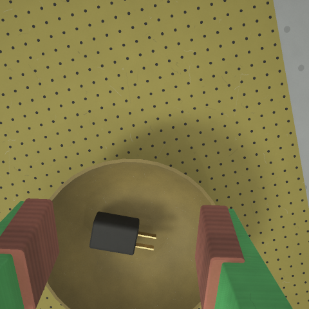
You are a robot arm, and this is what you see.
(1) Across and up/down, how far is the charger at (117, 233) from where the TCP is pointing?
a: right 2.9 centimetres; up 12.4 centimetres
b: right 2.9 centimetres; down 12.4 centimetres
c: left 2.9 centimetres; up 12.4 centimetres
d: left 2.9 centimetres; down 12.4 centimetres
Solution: d
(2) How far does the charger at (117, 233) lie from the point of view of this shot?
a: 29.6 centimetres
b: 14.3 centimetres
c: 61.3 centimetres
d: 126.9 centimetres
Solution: a
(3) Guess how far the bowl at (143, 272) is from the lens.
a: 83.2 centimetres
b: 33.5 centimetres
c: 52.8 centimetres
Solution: b
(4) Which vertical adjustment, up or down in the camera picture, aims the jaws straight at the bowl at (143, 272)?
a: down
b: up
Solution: a
